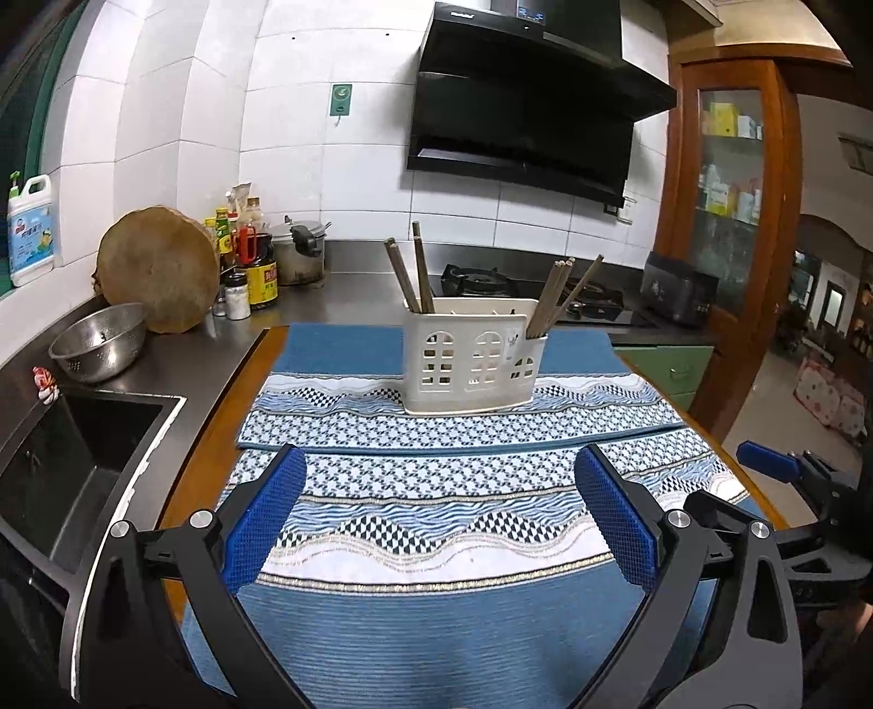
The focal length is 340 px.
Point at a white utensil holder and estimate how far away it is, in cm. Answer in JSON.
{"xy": [468, 355], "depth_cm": 41.7}
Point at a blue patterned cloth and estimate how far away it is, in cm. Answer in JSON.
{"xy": [441, 564], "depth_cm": 25.4}
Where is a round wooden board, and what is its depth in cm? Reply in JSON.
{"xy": [165, 279], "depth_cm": 55.5}
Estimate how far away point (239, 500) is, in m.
0.07
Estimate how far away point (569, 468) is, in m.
0.37
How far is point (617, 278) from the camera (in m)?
1.37
